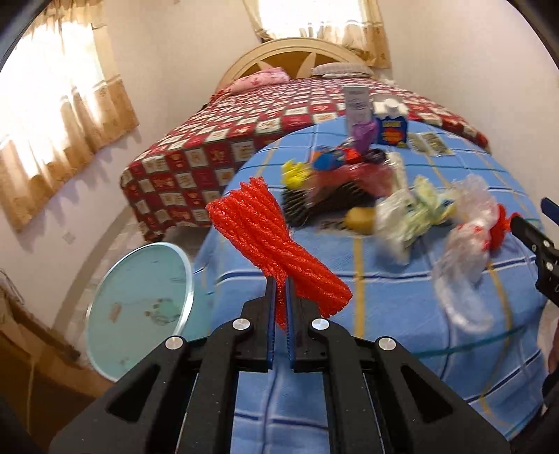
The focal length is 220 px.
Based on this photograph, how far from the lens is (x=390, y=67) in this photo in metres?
1.77

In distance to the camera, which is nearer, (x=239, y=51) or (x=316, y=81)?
(x=316, y=81)

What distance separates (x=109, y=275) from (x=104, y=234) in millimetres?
1631

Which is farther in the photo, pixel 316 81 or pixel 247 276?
pixel 316 81

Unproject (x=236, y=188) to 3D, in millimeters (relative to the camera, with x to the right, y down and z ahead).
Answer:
(-72, -69, 350)

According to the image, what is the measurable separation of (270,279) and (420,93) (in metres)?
3.02

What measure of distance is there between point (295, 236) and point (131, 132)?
227.3 cm

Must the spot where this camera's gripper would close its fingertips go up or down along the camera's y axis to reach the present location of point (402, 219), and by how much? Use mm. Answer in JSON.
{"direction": "up", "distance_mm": 45}

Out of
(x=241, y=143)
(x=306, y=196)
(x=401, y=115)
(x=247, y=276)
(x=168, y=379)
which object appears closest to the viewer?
(x=168, y=379)

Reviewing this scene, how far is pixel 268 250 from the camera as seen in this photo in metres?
0.13

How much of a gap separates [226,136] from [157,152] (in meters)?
0.36

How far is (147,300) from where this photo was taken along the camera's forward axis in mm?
350

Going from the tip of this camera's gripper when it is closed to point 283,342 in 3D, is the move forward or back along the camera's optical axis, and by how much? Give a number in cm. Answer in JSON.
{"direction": "forward", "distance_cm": 4.5}

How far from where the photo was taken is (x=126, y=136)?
157.8cm

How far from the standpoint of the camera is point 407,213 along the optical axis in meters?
0.18

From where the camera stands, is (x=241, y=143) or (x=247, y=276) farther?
(x=241, y=143)

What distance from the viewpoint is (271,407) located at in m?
0.14

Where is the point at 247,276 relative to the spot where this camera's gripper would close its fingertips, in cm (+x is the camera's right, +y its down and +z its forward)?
(-3.2, 1.2, 8.2)

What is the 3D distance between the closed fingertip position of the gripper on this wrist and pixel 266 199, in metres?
0.06

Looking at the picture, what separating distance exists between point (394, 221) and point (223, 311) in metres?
0.19

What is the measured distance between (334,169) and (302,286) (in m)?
0.14

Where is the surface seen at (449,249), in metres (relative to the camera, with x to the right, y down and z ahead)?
(0.161, 0.019, 0.158)

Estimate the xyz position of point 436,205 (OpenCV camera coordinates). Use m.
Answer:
(0.165, -0.025, 0.182)

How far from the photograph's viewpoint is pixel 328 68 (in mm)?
1697

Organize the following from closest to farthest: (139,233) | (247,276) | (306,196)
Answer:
(247,276) < (306,196) < (139,233)

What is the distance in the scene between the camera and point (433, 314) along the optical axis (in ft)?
0.45

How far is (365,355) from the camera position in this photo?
0.06m
